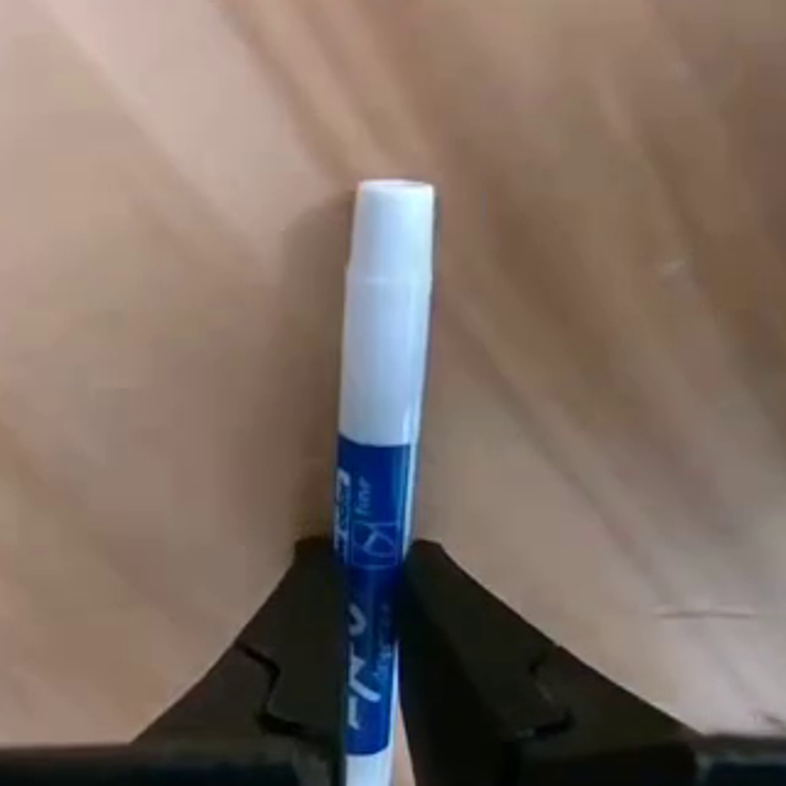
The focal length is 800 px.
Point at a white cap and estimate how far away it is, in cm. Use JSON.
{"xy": [391, 237], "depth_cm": 9.2}
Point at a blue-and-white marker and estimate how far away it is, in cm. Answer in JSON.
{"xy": [379, 359], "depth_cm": 9.6}
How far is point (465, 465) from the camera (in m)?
0.111
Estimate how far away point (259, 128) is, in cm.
9.1
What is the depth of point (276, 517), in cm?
11.2
